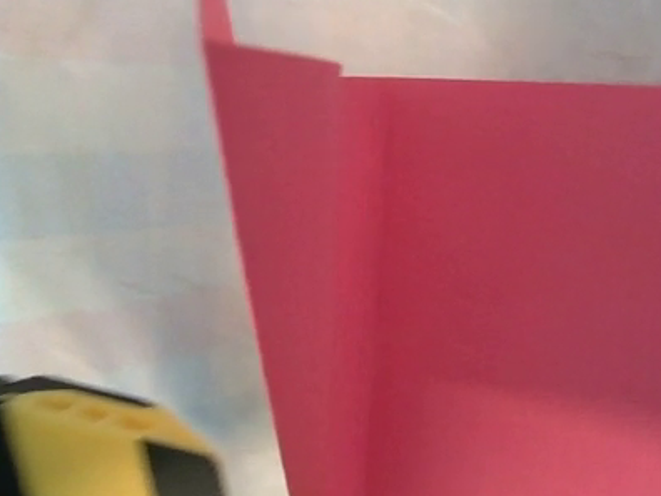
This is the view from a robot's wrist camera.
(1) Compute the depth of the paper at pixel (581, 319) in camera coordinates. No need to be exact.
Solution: Roughly 11 centimeters.
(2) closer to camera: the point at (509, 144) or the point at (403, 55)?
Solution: The point at (509, 144) sits closer.
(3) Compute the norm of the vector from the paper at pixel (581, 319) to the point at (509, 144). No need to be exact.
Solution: The distance is about 3 centimeters.
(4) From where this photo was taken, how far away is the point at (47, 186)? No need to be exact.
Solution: The point at (47, 186) sits about 31 centimeters away.
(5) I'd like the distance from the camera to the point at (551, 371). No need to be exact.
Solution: Looks like 11 centimeters.
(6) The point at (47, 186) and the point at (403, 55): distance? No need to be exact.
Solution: 22 centimeters
